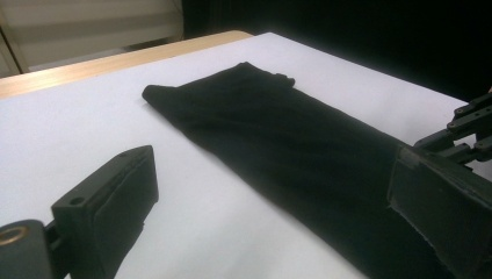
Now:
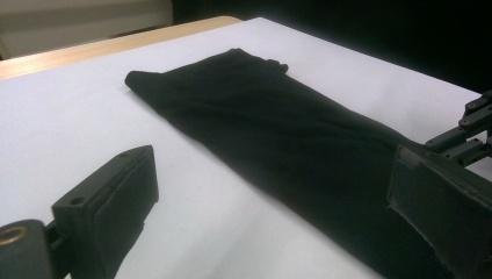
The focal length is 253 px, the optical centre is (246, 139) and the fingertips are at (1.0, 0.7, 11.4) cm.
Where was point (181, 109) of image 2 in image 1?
[195, 122]
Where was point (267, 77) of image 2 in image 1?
[275, 90]
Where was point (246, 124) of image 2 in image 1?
[256, 137]
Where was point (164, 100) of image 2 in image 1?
[179, 113]
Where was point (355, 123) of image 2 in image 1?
[358, 133]
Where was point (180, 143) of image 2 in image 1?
[195, 155]
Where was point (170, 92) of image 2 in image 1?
[184, 106]
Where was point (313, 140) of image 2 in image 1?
[318, 150]
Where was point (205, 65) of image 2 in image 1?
[217, 79]
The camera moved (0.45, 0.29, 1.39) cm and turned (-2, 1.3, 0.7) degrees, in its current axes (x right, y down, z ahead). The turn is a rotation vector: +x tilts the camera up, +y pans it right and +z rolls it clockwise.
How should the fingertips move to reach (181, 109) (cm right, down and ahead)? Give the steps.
Match in image 1: (195, 122)
Lens distortion: small
With the camera's turn undone = (195, 122) rotated by (2, -1.3, -0.7) degrees = (189, 114)
Shift in x = 189 - 181 = 8 px, too small to triangulate
Depth by eye: about 25.8 cm
Right of the camera = (x - centre x) * depth / focal length = (181 - 246) * 25.8 / 253 = -6.6 cm
Down from the camera = (y - centre y) * depth / focal length = (109 - 139) * 25.8 / 253 = -3.1 cm
From the fingertips = (right, down, depth) - fingertips = (-6.6, -3.1, 25.8) - (1.0, 0.7, 11.4) = (-7.6, -3.8, 14.4) cm
Would closing now pinch that exact spot? no
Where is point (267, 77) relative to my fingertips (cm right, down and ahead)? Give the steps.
Match in image 1: (275, 90)
Lens distortion: small
With the camera's turn undone = (275, 90) rotated by (2, -1.3, -0.7) degrees = (269, 81)
Shift in y = 81 - 77 = 4 px, too small to triangulate
Depth by eye: about 33.3 cm
Right of the camera = (x - centre x) * depth / focal length = (267 - 246) * 33.3 / 253 = 2.8 cm
Down from the camera = (y - centre y) * depth / focal length = (77 - 139) * 33.3 / 253 = -8.2 cm
From the fingertips = (right, down, depth) - fingertips = (2.8, -8.2, 33.3) - (1.0, 0.7, 11.4) = (1.8, -8.9, 21.9) cm
Would closing now pinch that exact spot? no
